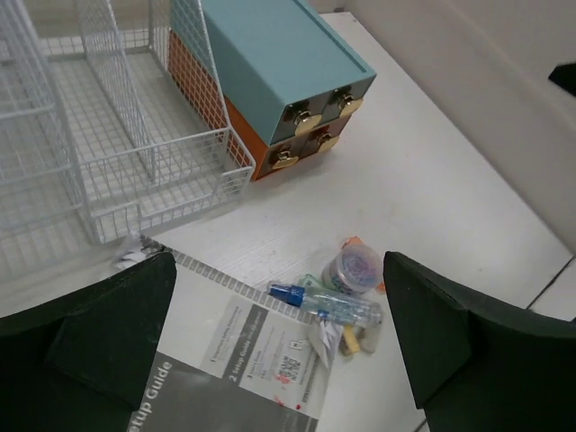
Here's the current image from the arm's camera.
Operator: Determine the vector, in cm, from the camera's origin to the gold handle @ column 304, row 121, with components along x right, y up, z backward.
Robot: [1.6, 11.3, -40.3]
